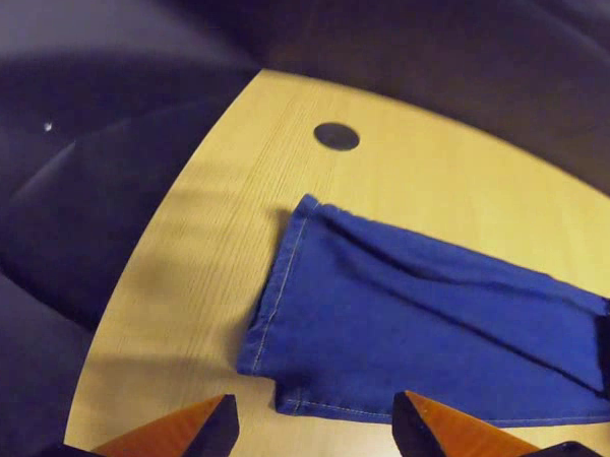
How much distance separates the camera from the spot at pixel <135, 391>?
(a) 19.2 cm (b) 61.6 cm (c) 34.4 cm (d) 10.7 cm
(a)
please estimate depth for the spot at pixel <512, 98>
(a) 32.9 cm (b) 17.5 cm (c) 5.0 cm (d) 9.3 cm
(a)
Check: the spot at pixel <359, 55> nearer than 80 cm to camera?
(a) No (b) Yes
(b)
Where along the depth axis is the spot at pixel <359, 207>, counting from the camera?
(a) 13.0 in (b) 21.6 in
(a)
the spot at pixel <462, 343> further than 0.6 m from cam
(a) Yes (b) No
(b)
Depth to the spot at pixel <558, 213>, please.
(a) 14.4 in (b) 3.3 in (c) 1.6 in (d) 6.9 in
(a)
